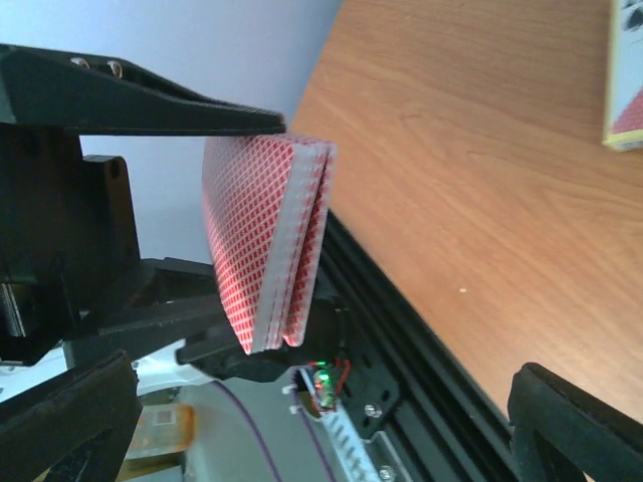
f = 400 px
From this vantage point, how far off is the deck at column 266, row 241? Approx. 0.113 m.
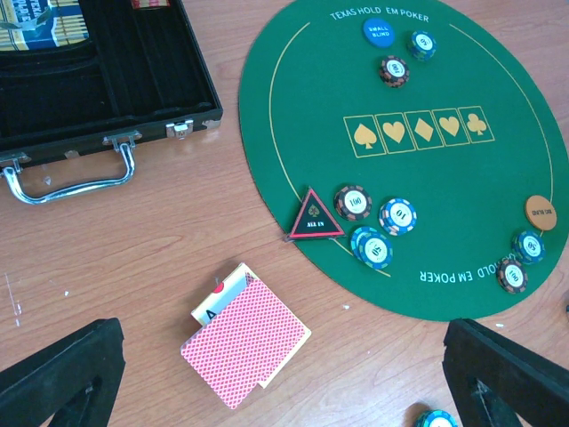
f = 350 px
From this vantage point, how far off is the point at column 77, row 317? Approx. 0.295 m.
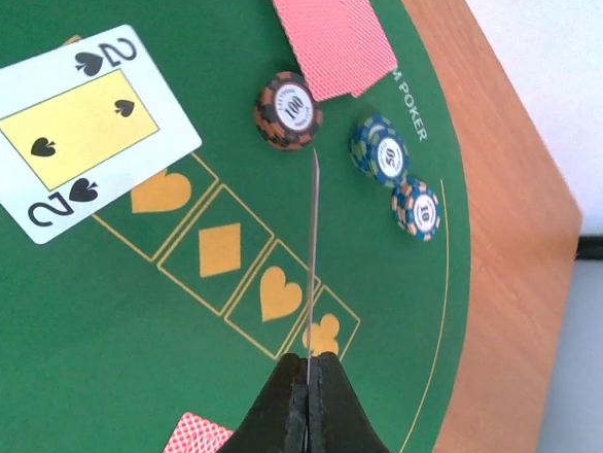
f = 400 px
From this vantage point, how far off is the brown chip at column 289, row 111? Approx. 0.227 m.
